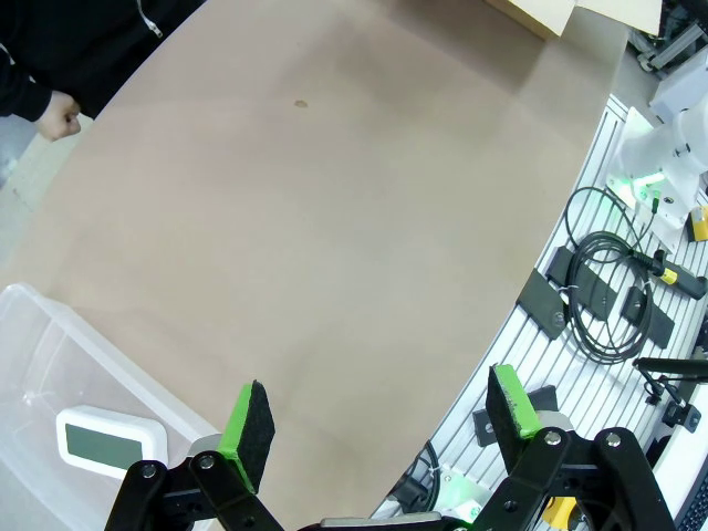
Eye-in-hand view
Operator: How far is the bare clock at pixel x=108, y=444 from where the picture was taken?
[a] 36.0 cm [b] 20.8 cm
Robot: a
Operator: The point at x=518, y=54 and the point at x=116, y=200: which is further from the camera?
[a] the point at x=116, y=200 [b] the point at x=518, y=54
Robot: b
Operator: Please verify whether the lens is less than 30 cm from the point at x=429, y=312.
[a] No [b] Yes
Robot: a
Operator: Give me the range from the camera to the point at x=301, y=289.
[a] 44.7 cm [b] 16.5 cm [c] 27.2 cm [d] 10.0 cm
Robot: a
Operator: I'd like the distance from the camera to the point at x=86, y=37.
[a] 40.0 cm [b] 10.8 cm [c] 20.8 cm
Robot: a
